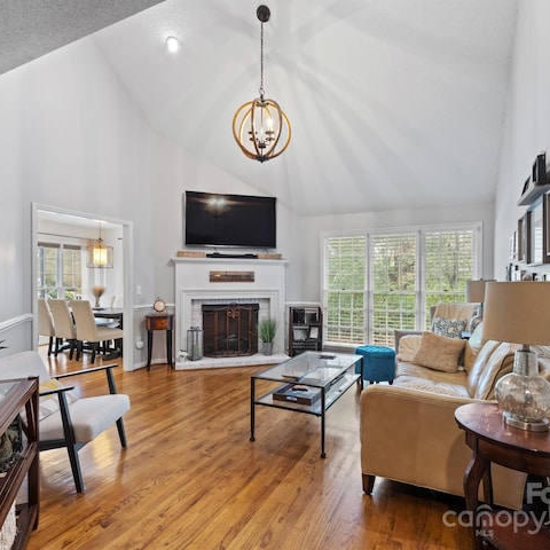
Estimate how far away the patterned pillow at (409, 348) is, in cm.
406.2
